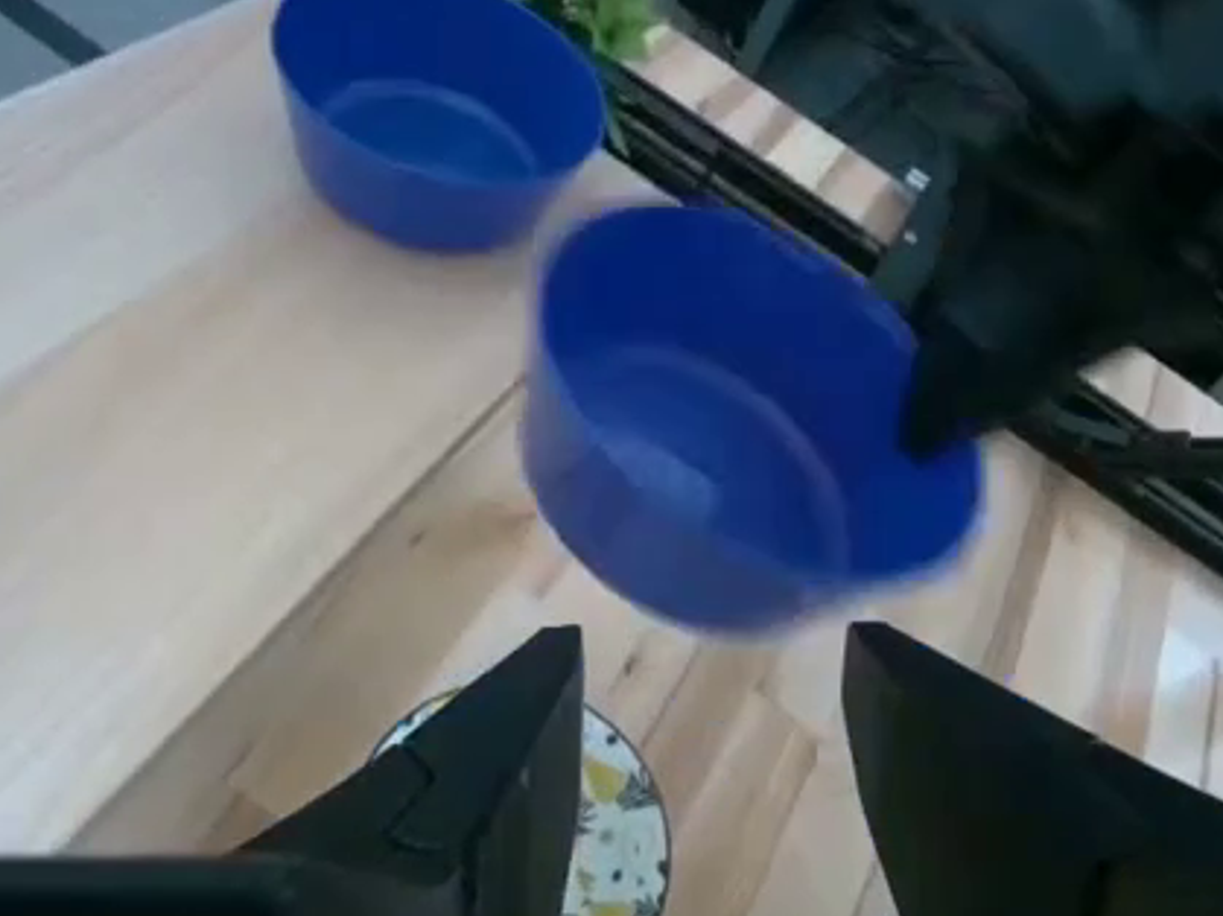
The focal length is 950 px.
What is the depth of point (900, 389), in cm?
25.4
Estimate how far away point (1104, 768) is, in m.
0.071
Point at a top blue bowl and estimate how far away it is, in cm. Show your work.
Position in the image: (445, 100)
Endpoints: (290, 112), (602, 112)
Apparent span = 602 − 290 = 312 px
Real span ≈ 11.1 cm
Depth = focal length × real span ÷ apparent span = 950 × 11.1 ÷ 312 = 33.8 cm
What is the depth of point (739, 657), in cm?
48.7
